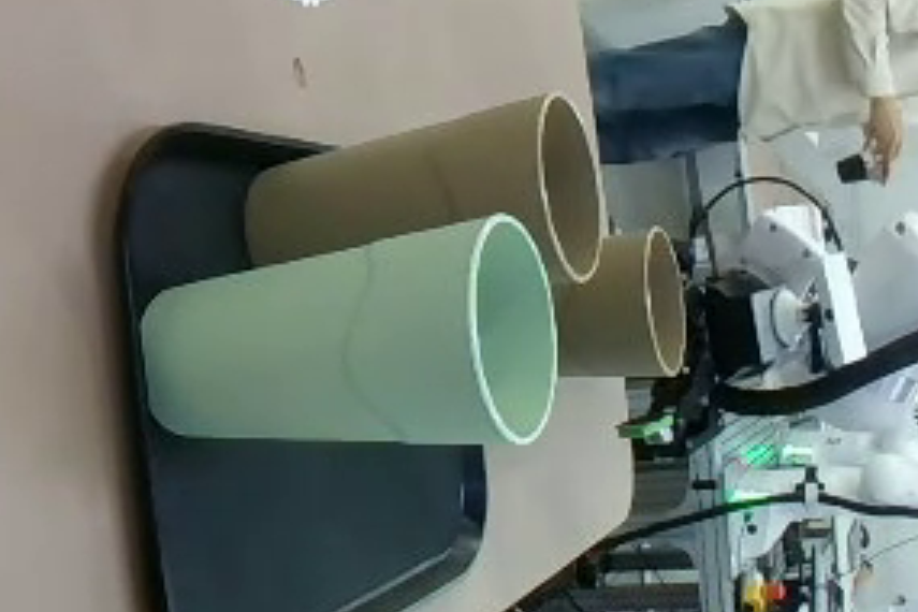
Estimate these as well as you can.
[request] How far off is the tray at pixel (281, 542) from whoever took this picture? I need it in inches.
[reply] Depth: 22.2 in.
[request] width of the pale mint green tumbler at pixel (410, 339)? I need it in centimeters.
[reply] About 7.2 cm.
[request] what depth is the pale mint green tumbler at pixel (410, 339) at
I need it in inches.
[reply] Looks like 16.1 in.
